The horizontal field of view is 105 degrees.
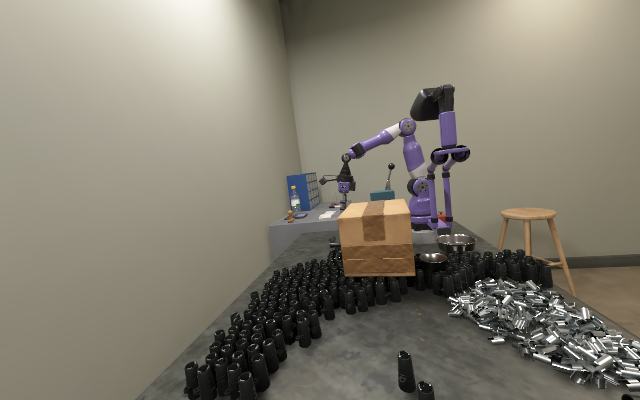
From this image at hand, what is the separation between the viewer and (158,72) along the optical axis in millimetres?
851

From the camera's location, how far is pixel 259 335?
1.428 ft

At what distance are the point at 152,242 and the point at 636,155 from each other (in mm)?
3328

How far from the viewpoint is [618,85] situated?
195.6 cm

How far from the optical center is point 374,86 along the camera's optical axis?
7.540 feet

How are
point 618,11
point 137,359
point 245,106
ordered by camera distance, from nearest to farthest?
point 137,359 → point 245,106 → point 618,11

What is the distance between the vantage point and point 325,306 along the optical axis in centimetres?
52.6

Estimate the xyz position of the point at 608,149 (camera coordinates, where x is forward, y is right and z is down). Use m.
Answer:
(2.023, 2.350, -0.411)

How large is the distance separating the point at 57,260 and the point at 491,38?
292.4 centimetres

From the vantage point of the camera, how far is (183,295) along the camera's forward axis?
33.73 inches

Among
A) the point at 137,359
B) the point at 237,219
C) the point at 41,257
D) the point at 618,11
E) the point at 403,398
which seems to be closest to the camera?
the point at 403,398

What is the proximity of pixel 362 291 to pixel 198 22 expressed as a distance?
1.296 m

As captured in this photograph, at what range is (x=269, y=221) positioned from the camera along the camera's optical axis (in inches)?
63.86

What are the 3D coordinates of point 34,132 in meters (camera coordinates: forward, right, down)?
(0.515, -0.592, -0.140)

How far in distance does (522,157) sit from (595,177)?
0.576 metres

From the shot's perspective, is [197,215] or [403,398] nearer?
[403,398]

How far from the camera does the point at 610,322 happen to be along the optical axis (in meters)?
0.419

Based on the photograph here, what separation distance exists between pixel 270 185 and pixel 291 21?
1731mm

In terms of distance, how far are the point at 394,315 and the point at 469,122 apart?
7.340 ft

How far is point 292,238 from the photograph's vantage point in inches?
60.91

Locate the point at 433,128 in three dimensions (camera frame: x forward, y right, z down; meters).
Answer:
(2.250, 1.028, -0.648)

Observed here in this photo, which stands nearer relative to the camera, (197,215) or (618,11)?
(197,215)

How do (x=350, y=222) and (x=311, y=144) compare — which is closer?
(x=350, y=222)
